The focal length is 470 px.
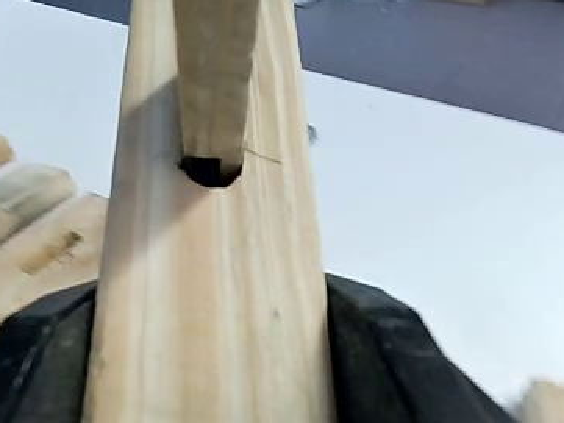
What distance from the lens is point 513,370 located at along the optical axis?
0.217 meters

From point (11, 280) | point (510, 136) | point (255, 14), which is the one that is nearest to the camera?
point (255, 14)

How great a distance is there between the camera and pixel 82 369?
0.072m

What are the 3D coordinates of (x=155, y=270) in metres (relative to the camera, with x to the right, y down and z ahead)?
(-0.022, 0.011, 0.082)

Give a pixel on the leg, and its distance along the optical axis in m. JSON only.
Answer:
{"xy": [222, 11], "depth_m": 0.063}

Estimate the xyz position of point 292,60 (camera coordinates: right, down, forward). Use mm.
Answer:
(2, -37, 120)

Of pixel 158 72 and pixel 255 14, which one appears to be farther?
pixel 158 72

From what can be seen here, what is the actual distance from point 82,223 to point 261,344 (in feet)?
0.674

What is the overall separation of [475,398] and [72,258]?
0.705ft

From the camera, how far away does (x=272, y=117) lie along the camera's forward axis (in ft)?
0.346

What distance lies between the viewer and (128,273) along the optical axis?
81mm

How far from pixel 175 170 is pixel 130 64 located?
0.114 feet

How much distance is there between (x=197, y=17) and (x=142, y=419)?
0.058m

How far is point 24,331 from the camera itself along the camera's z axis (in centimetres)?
6.5

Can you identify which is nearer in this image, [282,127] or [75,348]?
[75,348]

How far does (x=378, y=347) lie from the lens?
6.6 centimetres

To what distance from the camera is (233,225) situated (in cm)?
8.9

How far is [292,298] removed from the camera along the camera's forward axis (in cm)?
8.4
